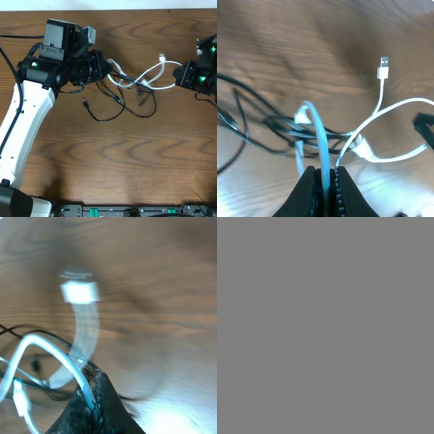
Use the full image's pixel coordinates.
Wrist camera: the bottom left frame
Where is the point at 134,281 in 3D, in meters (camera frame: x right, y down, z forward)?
(0.039, -0.068, 0.306)

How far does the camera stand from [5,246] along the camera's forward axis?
19.22 inches

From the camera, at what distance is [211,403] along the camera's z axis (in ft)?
0.81

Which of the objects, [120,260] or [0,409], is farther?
[0,409]

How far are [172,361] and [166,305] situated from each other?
0.252 ft

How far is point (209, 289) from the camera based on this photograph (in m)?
0.26

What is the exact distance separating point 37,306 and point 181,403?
320mm

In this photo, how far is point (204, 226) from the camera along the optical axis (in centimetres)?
26.4

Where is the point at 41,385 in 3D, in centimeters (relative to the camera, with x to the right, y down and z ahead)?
(-13.6, 12.2, 38.8)

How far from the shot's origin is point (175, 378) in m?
0.27

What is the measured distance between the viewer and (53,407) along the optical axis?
36.9cm

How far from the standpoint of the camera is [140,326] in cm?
29.6

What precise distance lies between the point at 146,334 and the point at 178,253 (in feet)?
0.39

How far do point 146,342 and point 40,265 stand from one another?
0.29 meters

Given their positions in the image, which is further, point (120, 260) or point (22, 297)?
point (22, 297)

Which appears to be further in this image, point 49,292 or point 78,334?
point 49,292

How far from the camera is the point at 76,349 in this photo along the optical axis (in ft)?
1.15

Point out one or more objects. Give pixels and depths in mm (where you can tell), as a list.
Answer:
- tabletop (199, 307): 260 mm
- white cable (86, 335)
- black cable (12, 328)
